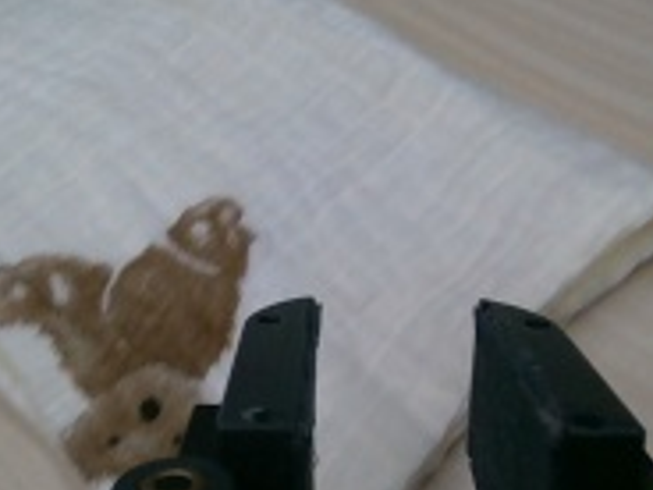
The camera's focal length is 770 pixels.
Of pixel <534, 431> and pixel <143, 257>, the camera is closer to pixel <534, 431>.
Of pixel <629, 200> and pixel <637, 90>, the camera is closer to pixel <629, 200>.
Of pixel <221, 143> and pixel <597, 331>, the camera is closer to pixel <597, 331>.
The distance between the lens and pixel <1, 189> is 0.212 m.
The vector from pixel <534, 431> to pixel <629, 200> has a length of 0.125 m.
